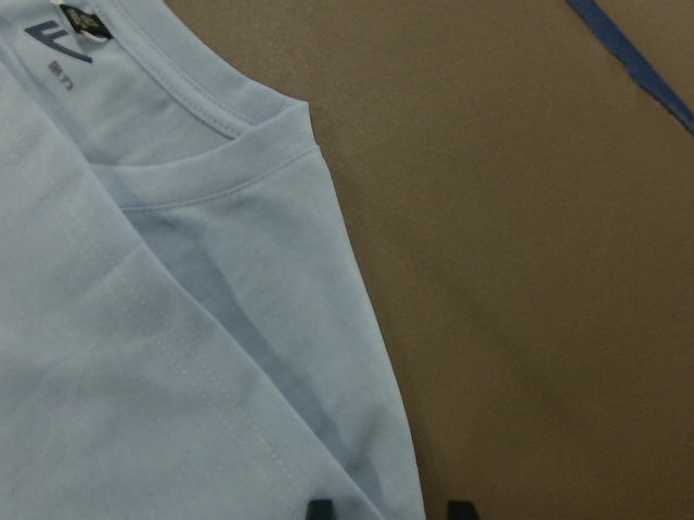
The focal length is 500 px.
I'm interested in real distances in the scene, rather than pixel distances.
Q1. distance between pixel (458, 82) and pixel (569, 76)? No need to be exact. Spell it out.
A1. Four centimetres.

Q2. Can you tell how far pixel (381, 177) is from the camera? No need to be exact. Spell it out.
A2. Eighteen centimetres.

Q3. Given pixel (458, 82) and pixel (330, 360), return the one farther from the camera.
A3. Pixel (458, 82).

